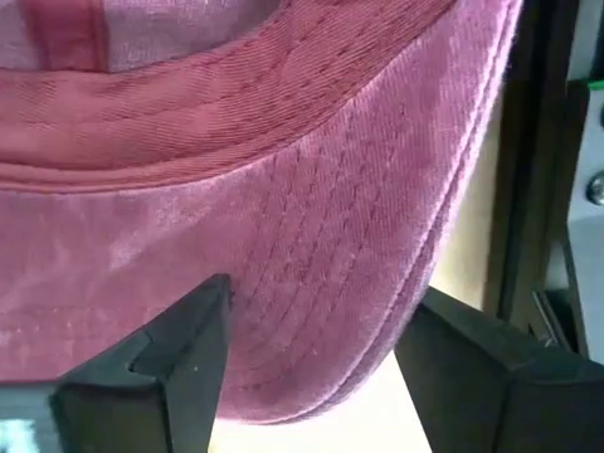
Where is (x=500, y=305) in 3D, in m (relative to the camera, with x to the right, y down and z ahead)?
(0.069, 0.028, 0.148)

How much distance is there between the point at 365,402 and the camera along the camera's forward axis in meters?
0.171

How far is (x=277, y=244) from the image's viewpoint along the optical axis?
0.340ft

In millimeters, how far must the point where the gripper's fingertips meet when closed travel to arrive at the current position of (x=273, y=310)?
12

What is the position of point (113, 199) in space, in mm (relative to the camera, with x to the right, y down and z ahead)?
(-53, -8, 112)

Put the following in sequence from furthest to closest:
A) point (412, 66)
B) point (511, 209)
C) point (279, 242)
point (511, 209) → point (279, 242) → point (412, 66)

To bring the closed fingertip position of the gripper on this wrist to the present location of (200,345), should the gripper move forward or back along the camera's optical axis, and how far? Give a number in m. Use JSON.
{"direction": "back", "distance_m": 0.037}

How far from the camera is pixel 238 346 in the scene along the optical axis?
110 millimetres

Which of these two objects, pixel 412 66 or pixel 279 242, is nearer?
pixel 412 66

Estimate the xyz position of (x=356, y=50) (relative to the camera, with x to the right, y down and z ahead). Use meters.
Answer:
(0.011, -0.037, 0.086)

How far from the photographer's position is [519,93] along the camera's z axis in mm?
123

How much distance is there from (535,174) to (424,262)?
0.061m

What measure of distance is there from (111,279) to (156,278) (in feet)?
0.048

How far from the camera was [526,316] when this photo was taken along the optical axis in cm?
13.4

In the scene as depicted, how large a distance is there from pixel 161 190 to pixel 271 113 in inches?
1.48

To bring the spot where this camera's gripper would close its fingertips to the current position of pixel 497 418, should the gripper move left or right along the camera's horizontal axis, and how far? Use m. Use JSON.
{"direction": "right", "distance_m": 0.027}

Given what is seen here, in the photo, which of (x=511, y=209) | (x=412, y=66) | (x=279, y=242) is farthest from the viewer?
(x=511, y=209)

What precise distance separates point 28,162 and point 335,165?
0.271 ft

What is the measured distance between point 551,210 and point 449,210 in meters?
0.056

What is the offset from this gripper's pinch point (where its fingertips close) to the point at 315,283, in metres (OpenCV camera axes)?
(-0.001, -0.004, -0.011)

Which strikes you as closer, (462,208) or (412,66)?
(412,66)

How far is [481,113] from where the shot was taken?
0.247 feet

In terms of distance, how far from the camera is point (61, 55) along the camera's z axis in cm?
9.8

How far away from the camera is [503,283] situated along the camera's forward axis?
0.472ft

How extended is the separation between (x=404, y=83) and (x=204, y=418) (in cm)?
7.6

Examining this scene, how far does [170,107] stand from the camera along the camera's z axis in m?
0.104
